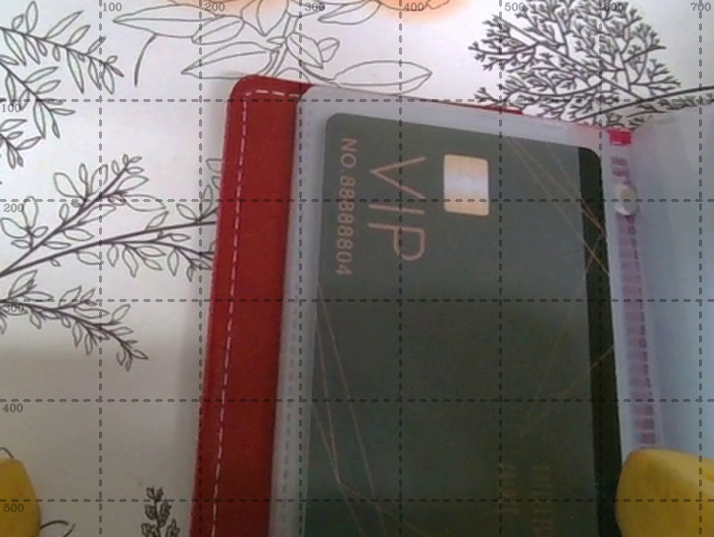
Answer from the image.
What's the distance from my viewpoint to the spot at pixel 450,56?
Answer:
about 12.9 centimetres
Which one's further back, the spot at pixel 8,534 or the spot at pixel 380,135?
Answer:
the spot at pixel 380,135
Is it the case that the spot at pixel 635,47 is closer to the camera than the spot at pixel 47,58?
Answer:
no
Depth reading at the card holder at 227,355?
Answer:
about 9.8 centimetres
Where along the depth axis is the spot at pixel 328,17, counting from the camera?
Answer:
about 12.5 centimetres
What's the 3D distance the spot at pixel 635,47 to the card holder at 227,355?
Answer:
about 11.4 centimetres
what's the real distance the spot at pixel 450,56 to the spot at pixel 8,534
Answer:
about 11.9 centimetres
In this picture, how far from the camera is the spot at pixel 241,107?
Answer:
about 10.8 centimetres
